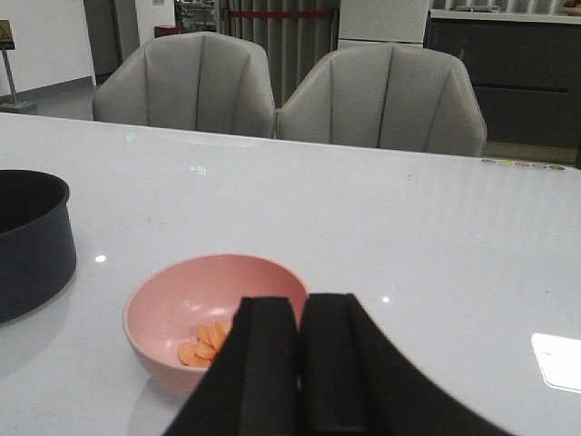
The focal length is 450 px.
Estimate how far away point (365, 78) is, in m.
1.129
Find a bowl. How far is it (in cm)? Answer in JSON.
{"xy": [198, 291], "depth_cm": 40.1}
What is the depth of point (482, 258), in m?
0.511
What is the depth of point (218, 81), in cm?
119.7
